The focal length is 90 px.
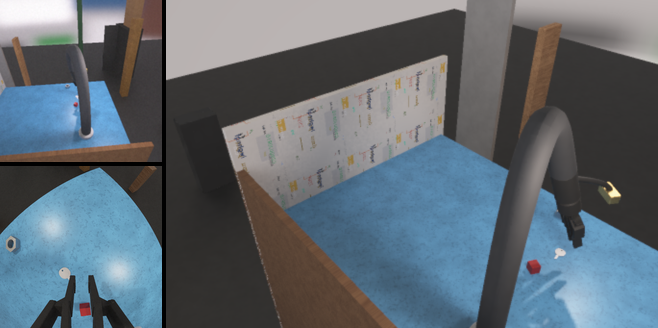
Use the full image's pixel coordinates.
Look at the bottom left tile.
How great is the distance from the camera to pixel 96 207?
229 mm

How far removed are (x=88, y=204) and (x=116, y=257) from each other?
15.3cm

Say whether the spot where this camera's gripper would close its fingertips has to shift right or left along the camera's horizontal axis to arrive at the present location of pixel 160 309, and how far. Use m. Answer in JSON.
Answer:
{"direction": "right", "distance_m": 0.310}

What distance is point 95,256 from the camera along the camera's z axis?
22.4cm

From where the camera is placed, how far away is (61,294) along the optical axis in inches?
8.60

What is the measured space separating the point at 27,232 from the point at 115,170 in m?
1.853

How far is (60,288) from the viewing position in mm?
219

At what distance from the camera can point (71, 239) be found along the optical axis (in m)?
0.225

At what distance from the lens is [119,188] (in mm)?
233

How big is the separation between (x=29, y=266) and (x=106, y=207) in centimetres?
25.9

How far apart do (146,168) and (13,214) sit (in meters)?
2.006

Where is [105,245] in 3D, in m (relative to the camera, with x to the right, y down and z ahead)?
(0.060, -0.005, 0.225)

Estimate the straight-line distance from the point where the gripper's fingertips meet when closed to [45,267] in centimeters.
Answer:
12.0

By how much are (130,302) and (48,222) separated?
0.322m

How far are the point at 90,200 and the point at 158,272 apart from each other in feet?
0.992

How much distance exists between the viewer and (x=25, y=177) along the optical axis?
121.7 cm

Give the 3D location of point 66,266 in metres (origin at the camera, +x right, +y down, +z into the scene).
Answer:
(-0.035, 0.047, 0.222)

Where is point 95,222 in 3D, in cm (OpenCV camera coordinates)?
(3.5, -6.0, 22.7)

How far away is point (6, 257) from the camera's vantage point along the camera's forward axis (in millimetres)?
221

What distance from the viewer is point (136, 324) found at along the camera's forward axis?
0.703 ft
